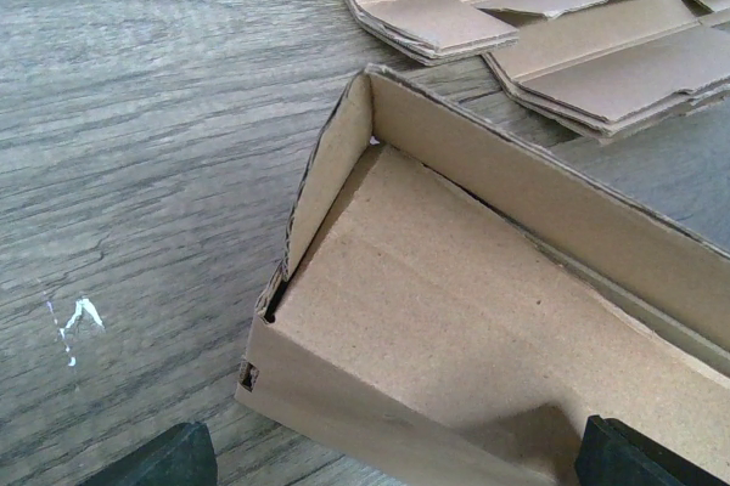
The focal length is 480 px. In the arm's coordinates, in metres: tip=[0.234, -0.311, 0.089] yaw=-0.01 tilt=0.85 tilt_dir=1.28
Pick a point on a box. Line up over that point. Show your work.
Box: at (469, 299)
Spot straight below the gripper: (328, 455)
Gap right in the picture ≈ 0.014 m
Gap up in the picture ≈ 0.030 m
Picture right, in the arm's axes = (cos(yaw), sin(yaw)) = (cos(-0.01), sin(-0.01)) = (1.000, -0.010)
Picture up, in the arm's axes = (-sin(yaw), cos(yaw)) = (0.010, 1.000)
Move = gap right × picture right + gap up × picture up = 0.014 × (1.000, -0.010) + 0.030 × (0.010, 1.000) = (0.014, 0.030) m
New position = tip + move = (0.234, -0.311) + (0.014, 0.030) = (0.248, -0.281) m
Distance to move = √(0.014² + 0.030²) = 0.033 m
Lined up to begin with (within 0.02 m)? 0.033 ≥ 0.02, so no
